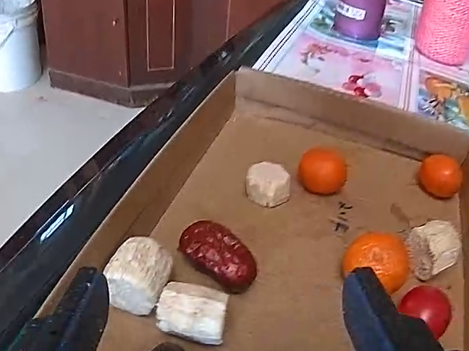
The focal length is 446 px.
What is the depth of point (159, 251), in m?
0.21
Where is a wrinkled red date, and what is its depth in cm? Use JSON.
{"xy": [218, 254], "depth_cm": 21.9}
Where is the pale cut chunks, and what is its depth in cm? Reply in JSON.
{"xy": [139, 274], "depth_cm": 19.6}
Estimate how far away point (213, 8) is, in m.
1.52
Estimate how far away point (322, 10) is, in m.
0.58
